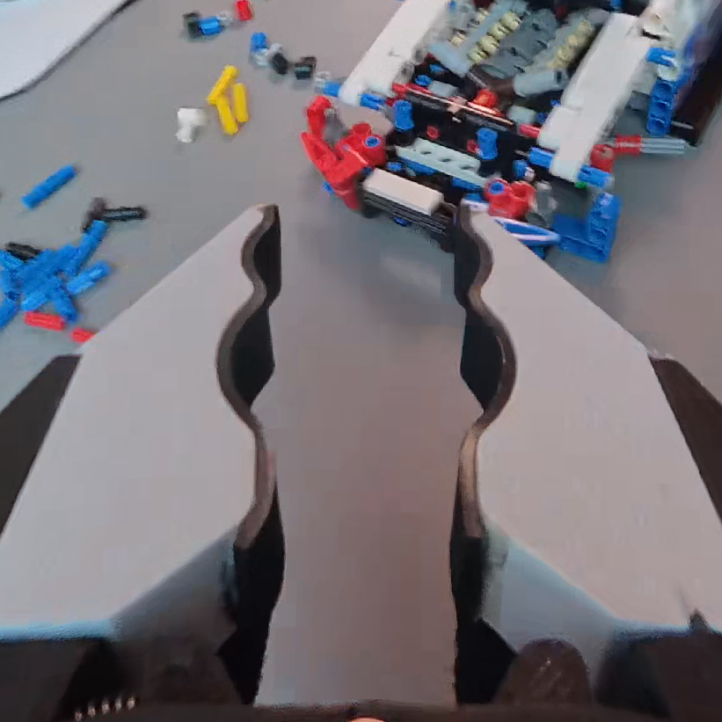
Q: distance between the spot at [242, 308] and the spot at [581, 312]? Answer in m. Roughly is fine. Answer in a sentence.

A string stretched from the spot at [242, 308] to the spot at [581, 312] would measure 0.05 meters.

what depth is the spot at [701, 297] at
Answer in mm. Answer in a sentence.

Relative to the camera, the spot at [701, 297] sits at a depth of 212 millimeters.

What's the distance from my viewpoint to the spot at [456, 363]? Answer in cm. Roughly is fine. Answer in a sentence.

In camera coordinates, the spot at [456, 363] has a depth of 21 centimeters.

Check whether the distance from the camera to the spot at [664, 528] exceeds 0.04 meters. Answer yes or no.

Yes

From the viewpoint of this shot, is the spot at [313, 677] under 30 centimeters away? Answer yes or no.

Yes

